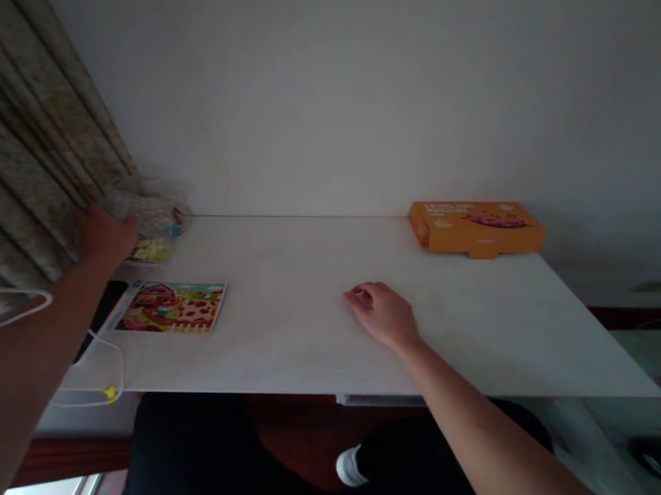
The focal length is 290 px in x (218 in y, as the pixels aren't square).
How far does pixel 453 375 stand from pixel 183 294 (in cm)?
43.3

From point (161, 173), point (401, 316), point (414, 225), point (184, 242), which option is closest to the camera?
point (401, 316)

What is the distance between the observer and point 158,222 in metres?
0.53

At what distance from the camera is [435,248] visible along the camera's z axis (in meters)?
0.61

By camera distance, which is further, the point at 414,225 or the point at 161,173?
the point at 414,225

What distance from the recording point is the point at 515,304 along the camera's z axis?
0.55 metres

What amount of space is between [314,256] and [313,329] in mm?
194

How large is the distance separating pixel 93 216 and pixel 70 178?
12.0 centimetres

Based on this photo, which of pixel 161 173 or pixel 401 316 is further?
pixel 161 173

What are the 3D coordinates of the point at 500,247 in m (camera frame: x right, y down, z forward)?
(0.334, -0.003, 0.629)

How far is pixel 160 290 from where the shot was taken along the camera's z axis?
50.5cm

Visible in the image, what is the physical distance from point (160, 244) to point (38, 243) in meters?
0.18

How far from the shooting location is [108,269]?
37.8cm

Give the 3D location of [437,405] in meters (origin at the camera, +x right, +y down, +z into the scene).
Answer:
(0.119, 0.239, 0.370)

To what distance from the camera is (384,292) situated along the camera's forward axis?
0.50 m

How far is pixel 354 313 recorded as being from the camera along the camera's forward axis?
18.81 inches

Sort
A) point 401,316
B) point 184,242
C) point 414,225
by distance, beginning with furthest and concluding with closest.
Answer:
point 414,225 → point 184,242 → point 401,316

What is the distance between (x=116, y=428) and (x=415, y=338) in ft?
1.77

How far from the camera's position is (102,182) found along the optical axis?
0.50 m

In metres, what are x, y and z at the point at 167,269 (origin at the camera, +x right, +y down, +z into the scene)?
(-0.320, 0.057, 0.548)

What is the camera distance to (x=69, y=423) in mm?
443

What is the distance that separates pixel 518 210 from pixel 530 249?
0.11 meters

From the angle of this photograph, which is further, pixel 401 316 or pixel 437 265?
pixel 437 265
